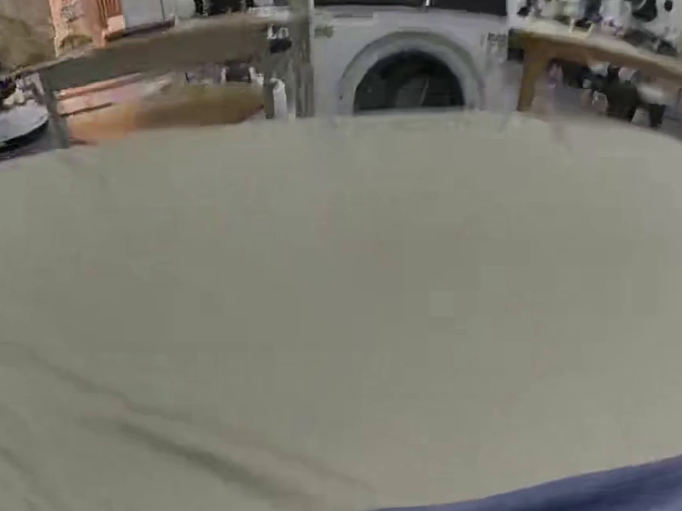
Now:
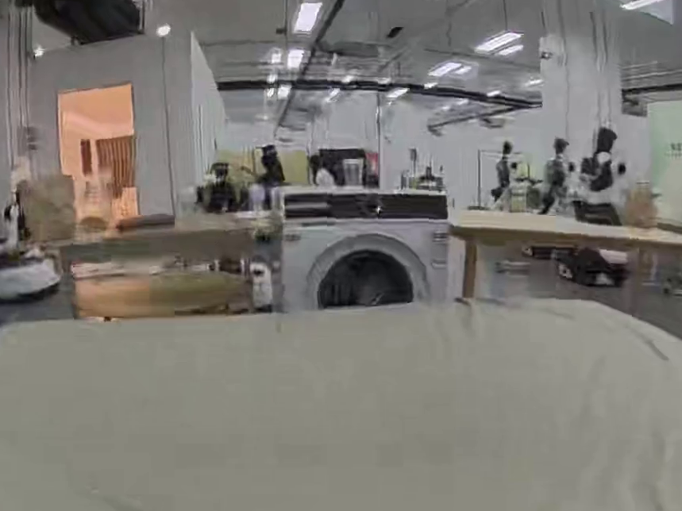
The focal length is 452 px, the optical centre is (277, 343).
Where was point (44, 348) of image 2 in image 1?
[26, 190]
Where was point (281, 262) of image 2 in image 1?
[310, 63]
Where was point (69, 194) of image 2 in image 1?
[43, 11]
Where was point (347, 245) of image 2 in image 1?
[388, 43]
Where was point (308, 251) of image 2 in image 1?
[342, 48]
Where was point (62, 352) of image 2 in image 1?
[47, 191]
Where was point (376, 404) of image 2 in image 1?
[489, 237]
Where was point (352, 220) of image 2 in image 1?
[395, 14]
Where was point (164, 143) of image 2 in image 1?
out of view
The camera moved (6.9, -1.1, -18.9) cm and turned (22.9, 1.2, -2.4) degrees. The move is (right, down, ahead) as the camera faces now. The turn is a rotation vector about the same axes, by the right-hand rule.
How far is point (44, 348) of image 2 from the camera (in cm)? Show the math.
Match in image 1: (26, 190)
Lens distortion: too large to triangulate
Depth ≈ 86.5 cm
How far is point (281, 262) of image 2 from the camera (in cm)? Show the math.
Match in image 1: (310, 63)
Lens distortion: too large to triangulate
Depth ≈ 147.3 cm
